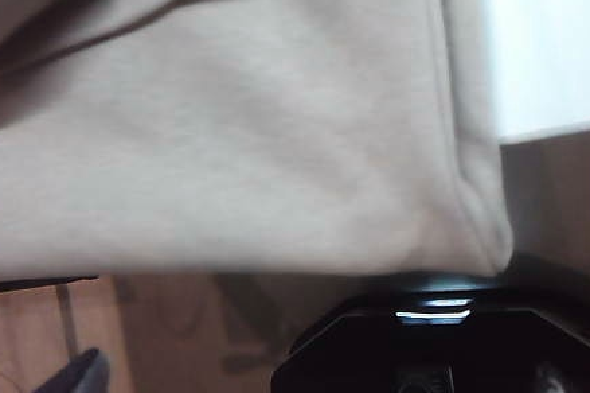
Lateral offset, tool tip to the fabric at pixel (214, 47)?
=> About 3 centimeters to the left, I think.
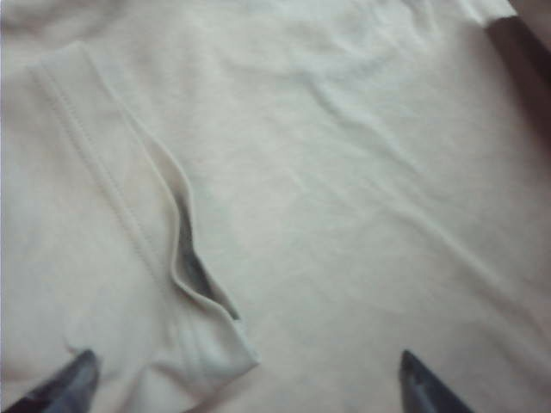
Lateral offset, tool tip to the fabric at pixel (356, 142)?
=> About 5 centimeters to the right, I think.
